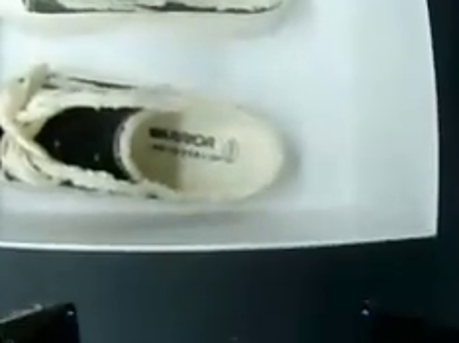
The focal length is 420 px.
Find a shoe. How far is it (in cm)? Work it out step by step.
Location: (44, 130)
Edge pixels: (113, 193), (130, 87)
Size in the image = sqrt((130 - 113)**2 + (193 - 87)**2) = 107 px
Real size ~ 7.5 cm
Depth = focal length * real size / size in the image = 420 * 7.5 / 107 = 29.4 cm
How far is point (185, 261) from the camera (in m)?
0.35
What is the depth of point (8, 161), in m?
0.28
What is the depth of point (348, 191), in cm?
34.2
